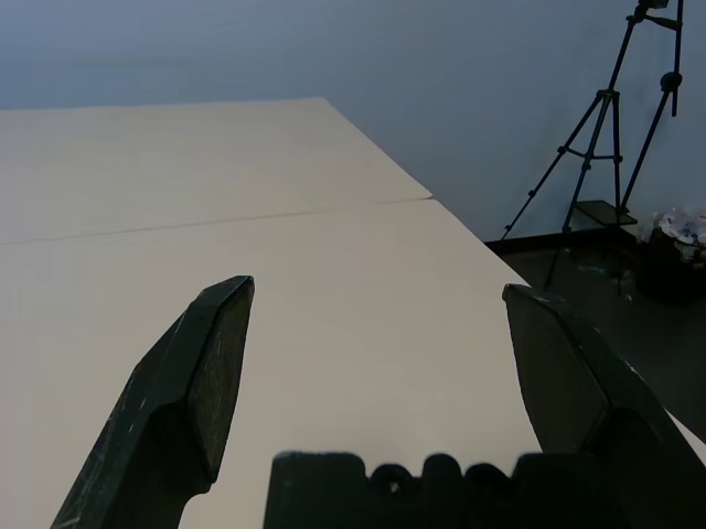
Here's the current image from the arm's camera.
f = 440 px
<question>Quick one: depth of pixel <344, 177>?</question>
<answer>0.579 metres</answer>
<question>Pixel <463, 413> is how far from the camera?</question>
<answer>0.260 metres</answer>
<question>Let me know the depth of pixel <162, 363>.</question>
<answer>0.082 metres</answer>
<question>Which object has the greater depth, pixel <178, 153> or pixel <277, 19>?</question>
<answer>pixel <277, 19></answer>
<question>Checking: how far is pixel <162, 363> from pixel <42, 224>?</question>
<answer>0.486 metres</answer>
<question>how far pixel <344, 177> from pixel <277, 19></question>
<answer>0.708 metres</answer>
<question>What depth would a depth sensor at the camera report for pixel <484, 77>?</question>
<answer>1.359 metres</answer>
